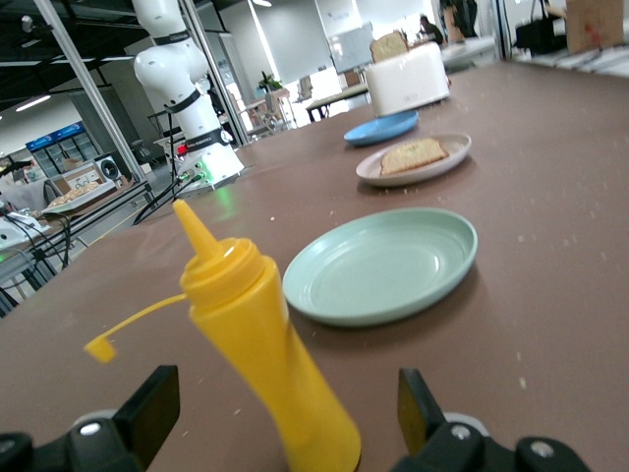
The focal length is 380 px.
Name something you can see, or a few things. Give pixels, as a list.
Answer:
- distant person (428, 26)

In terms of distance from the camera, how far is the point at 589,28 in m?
1.06

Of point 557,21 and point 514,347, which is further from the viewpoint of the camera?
point 557,21

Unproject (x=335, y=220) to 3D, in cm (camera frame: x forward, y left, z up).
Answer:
(57.2, -2.8, 2.6)

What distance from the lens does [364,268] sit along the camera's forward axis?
1.342 feet

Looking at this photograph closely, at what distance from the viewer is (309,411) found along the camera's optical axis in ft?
0.62

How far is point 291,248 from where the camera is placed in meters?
0.54

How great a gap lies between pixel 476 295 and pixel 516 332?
0.177 ft

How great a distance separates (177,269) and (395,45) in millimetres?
934

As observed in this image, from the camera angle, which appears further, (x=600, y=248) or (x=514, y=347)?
(x=600, y=248)

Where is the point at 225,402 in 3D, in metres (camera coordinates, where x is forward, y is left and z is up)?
(0.304, 0.074, -0.132)

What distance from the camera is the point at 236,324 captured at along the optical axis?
16.2 centimetres

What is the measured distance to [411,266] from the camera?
381 millimetres

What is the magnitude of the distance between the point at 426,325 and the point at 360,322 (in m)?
0.05

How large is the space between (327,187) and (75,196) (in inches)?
63.89

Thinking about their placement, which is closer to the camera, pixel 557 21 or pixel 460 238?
pixel 460 238

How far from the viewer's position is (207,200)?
1.00 m

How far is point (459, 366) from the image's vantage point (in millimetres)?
258
